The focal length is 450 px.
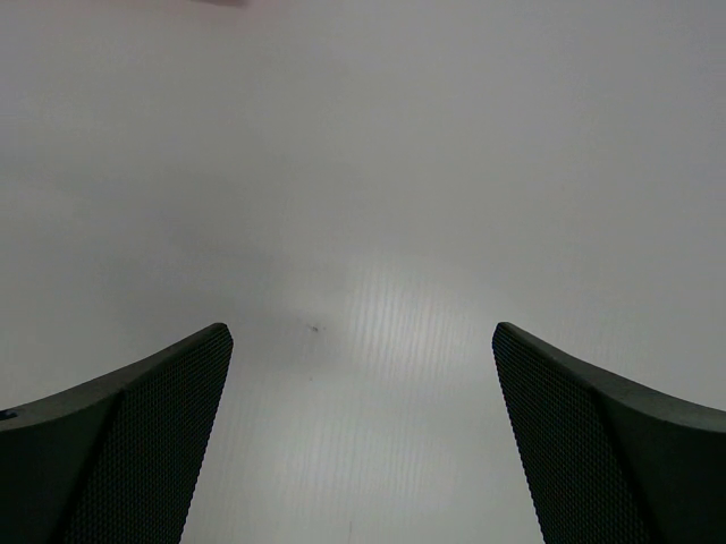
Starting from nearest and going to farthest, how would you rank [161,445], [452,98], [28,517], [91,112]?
1. [28,517]
2. [161,445]
3. [91,112]
4. [452,98]

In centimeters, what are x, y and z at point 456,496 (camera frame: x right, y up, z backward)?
(6.3, -15.1, -30.6)

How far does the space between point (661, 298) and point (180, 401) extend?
348 millimetres

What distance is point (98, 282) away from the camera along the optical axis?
26.5cm

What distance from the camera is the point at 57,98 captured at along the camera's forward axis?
0.850ft

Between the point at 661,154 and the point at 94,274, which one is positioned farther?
the point at 661,154

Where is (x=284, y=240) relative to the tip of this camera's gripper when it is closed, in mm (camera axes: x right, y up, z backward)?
(-50, 41, -134)

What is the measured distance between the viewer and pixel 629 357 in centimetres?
32.7

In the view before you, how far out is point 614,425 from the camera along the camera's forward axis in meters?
0.078

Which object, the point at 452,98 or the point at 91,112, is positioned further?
the point at 452,98

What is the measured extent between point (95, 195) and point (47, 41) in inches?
3.65

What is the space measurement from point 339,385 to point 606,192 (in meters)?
0.236

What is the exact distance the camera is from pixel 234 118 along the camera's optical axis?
10.88 inches

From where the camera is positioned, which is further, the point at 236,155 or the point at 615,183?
the point at 615,183

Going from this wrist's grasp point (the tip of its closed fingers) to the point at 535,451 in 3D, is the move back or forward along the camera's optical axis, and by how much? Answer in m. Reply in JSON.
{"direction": "back", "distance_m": 0.035}

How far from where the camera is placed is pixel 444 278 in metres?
0.301

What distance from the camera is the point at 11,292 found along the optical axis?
0.257 meters

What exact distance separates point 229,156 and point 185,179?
0.030 m

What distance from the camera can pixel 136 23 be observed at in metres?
0.266

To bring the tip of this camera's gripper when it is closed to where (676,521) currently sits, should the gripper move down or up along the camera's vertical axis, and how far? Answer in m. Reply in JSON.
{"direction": "down", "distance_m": 0.018}

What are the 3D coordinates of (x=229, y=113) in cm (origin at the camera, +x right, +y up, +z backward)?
(-8.5, 10.3, -27.6)

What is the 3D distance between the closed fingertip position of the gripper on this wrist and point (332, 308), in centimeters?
14.1

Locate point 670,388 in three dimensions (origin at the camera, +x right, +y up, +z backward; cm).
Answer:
(23.2, -8.3, -33.4)

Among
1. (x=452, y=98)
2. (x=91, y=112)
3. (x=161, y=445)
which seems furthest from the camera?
(x=452, y=98)

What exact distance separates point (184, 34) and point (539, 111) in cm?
24.0

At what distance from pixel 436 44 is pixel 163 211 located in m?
0.209

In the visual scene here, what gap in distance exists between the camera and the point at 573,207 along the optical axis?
31.8 cm
